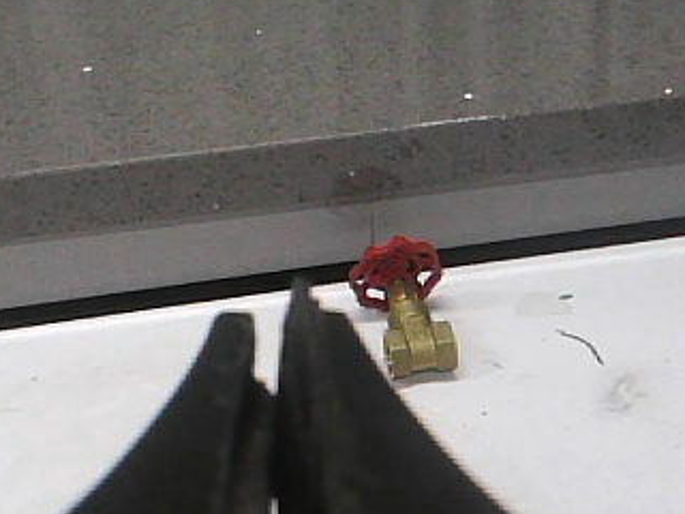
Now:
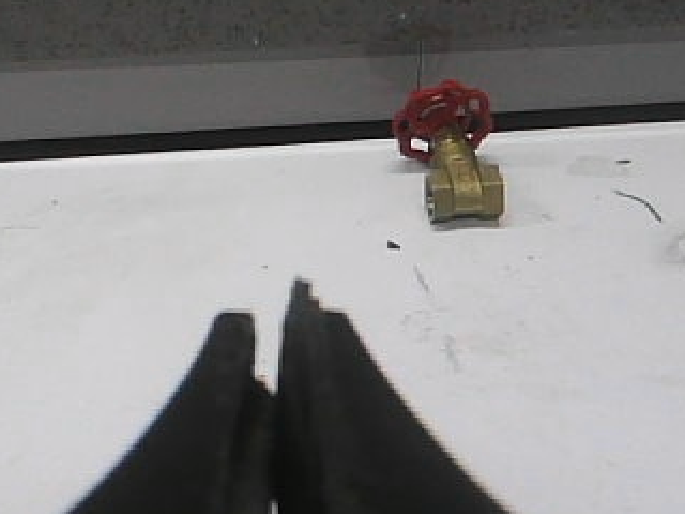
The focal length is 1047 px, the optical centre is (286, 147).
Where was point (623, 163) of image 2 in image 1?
[566, 299]
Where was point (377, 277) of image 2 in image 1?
hidden
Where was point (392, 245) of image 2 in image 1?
hidden
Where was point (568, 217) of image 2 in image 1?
[517, 364]
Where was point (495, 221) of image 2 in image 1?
[450, 374]
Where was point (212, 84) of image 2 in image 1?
[178, 246]
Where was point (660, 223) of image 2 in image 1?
[601, 366]
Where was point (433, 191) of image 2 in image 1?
[391, 351]
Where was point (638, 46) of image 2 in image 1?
[572, 183]
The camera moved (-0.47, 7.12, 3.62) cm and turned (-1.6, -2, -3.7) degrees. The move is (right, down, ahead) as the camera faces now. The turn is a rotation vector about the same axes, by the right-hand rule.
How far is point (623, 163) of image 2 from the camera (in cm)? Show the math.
Same point in image 1: (566, 299)
Lens distortion: small
Corrected for the turn = (566, 299) rotated by (1.6, 2, 3.7) degrees = (595, 290)
Parallax in y = 290 - 163 = 127 px
Pixels from centre = 290 - 147 = 143 px
Depth = (focal length * move down - pixels from centre * move ahead) / parallax = (1047 * 7.12 - 143 * 3.62) / 127 = (7454.64 - 517.66) / 127 = 6936.98 / 127 = 54.6 cm
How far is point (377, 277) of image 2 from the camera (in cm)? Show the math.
Same point in image 1: hidden, so can't triangulate
Depth ~ 46.0 cm
